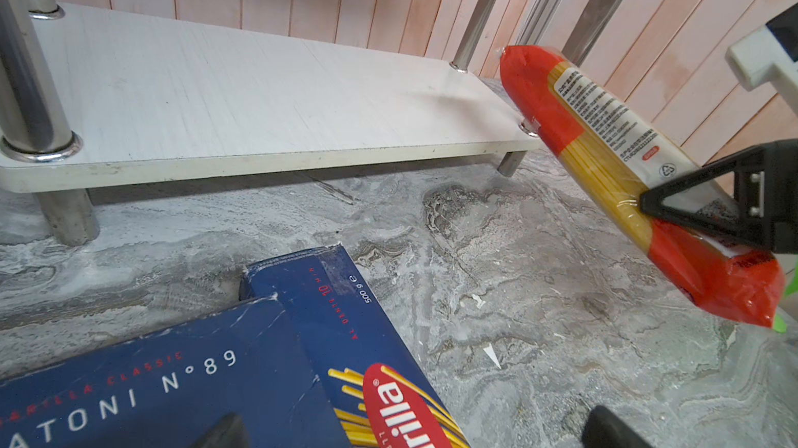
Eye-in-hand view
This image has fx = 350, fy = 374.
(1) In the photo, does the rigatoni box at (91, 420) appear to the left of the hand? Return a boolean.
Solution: True
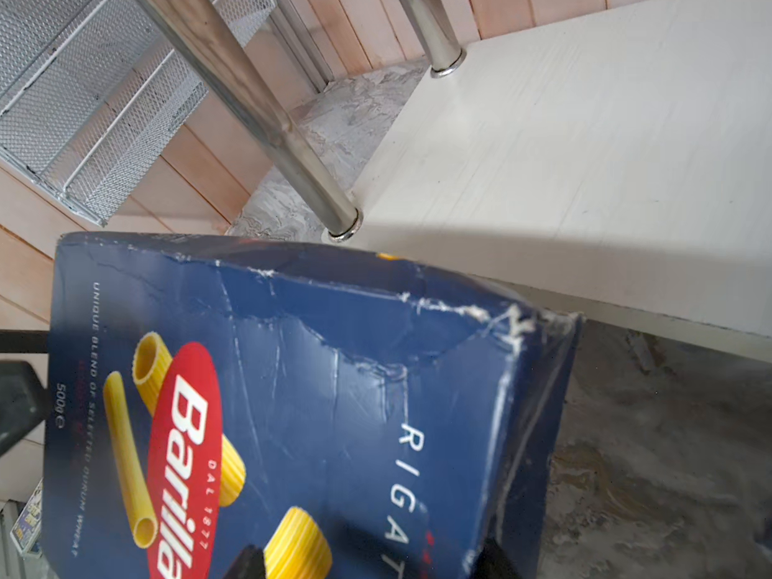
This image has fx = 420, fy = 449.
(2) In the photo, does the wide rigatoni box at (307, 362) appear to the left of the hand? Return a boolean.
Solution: True
